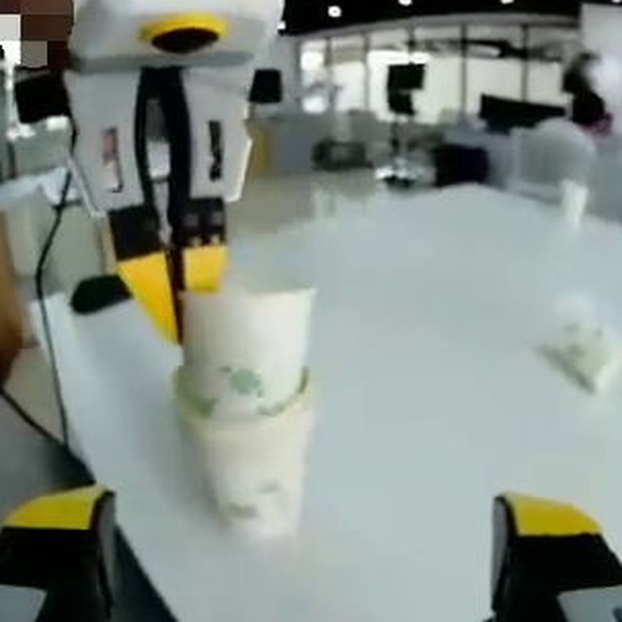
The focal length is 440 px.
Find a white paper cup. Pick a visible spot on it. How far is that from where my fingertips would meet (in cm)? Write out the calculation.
Where the fingertips would meet: at (336, 484), depth ~ 12.8 cm
White paper cup: at (251, 458), depth ~ 19.8 cm
Ahead = object depth - fingertip depth = 19.8 - 12.8 = 7.0 cm
Right of the fingertips ~ -3.4 cm
Down from the fingertips ~ 1.7 cm
Distance = sqrt(ahead**2 + right**2 + down**2) = sqrt(7.0**2 + (-3.4)**2 + 1.7**2) = 8.0 cm
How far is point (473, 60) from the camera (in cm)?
466.5
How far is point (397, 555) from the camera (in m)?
0.22
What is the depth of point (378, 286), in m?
0.56
